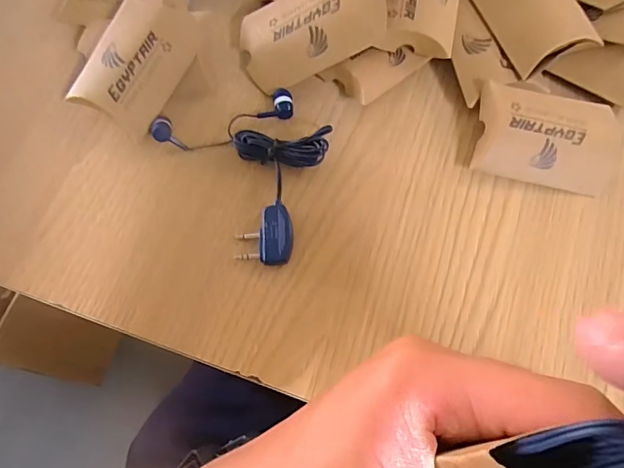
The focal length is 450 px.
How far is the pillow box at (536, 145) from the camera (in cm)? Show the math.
Edge pixels: (479, 118), (618, 147)
Real size ≈ 8.7 cm
Size in the image = √((618 − 479)² + (147 − 118)²) = 142 px
Distance = focal length × real size ÷ size in the image = 450 × 8.7 ÷ 142 = 27.6 cm
